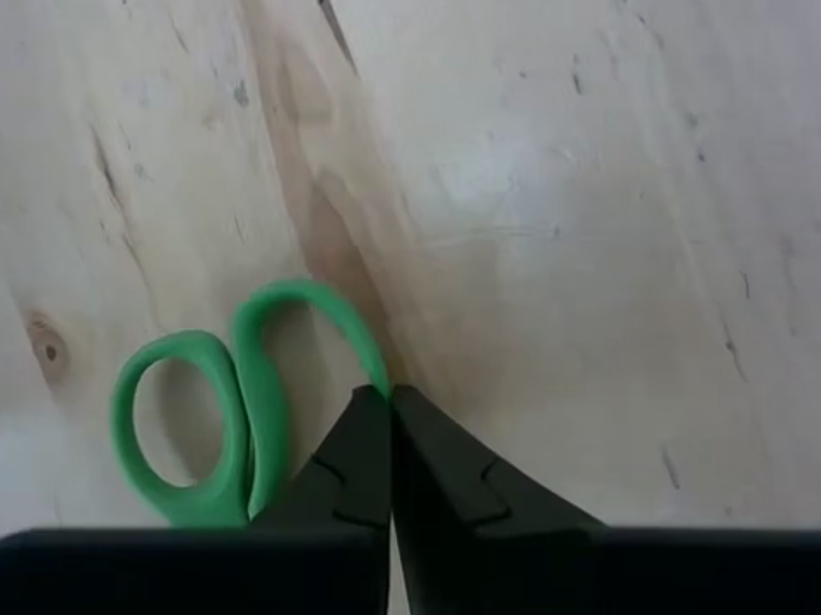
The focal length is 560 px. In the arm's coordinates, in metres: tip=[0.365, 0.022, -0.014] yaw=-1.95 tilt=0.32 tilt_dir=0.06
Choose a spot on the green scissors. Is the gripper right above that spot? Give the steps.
Green scissors: pixel (219, 503)
Spot straight below the gripper: (388, 409)
Offset right in the picture ≈ -0.031 m
Offset up in the picture ≈ -0.017 m
Picture right, in the arm's axes = (cos(yaw), sin(yaw)) = (cos(-1.95), sin(-1.95)) = (-0.370, -0.929)
Picture up, in the arm's axes = (-sin(yaw), cos(yaw)) = (0.929, -0.370)
Move = offset right * picture right + offset up * picture up = -0.031 * (-0.370, -0.929) + (-0.017) * (0.929, -0.370) = (-0.004, 0.035) m
Goal = tip + move = (0.365, 0.022) + (-0.004, 0.035) = (0.361, 0.057) m
Distance to move = sqrt((-0.004)^2 + 0.035^2) = 0.035 m
Lined up (within 0.02 m)? 0.035 >= 0.02, so no
